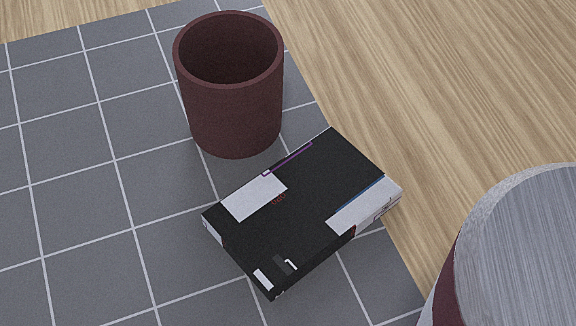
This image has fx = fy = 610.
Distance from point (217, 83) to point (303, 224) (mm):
69 mm
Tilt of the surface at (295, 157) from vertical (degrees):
90 deg
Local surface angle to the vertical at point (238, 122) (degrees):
2 deg
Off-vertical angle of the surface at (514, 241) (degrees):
90 deg
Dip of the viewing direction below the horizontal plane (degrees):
55 deg
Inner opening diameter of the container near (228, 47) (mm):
43 mm
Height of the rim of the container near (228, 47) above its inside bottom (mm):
45 mm
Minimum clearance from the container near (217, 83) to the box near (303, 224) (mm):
15 mm
